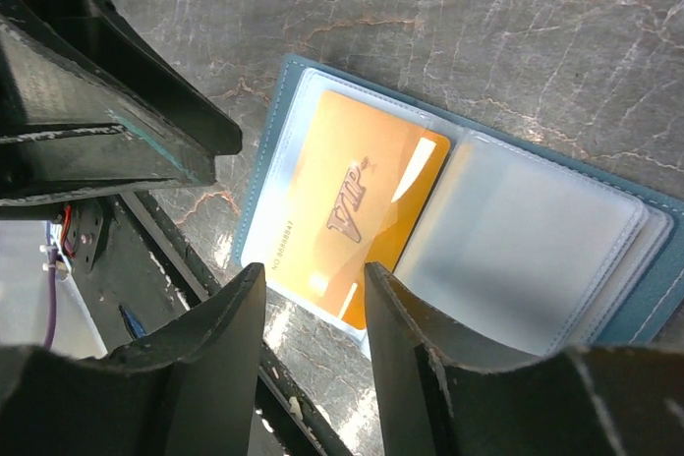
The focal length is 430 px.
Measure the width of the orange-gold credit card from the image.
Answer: 5.4 centimeters
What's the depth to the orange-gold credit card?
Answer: 16.2 centimeters
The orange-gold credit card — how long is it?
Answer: 8.4 centimeters
